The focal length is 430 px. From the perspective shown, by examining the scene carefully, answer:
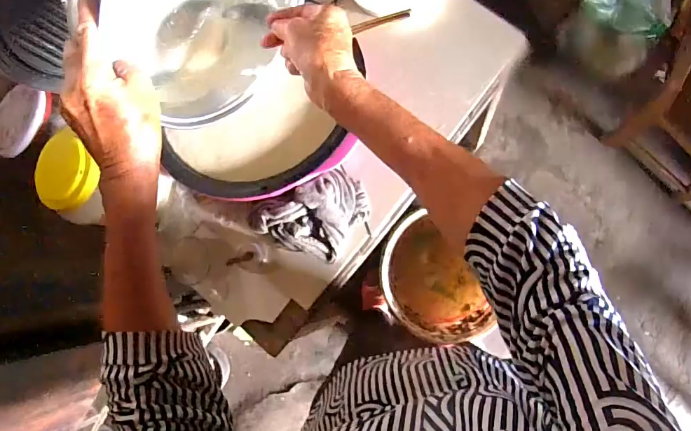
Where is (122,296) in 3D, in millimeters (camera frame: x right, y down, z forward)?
(-157, 53, 270)

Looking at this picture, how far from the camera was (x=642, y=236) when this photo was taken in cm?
115.7

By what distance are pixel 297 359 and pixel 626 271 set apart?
109.9cm

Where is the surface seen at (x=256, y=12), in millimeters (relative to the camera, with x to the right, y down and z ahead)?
(-82, -215, 407)

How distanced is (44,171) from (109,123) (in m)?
0.37

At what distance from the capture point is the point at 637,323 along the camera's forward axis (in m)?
1.14

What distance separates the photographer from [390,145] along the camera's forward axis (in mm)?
313

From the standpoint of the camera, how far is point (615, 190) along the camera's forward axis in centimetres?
116.8

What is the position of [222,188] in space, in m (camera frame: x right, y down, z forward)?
(-0.182, -0.043, 0.627)

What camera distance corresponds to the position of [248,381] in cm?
127.5

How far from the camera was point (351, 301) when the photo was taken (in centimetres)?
119.8

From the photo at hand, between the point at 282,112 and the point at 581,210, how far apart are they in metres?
0.96

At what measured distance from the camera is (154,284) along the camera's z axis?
0.28m

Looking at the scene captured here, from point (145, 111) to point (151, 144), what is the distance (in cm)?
2.4

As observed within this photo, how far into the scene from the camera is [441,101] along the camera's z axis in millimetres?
633

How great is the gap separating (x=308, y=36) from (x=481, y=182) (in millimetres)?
172

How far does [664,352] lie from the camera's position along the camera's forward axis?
109.8 centimetres
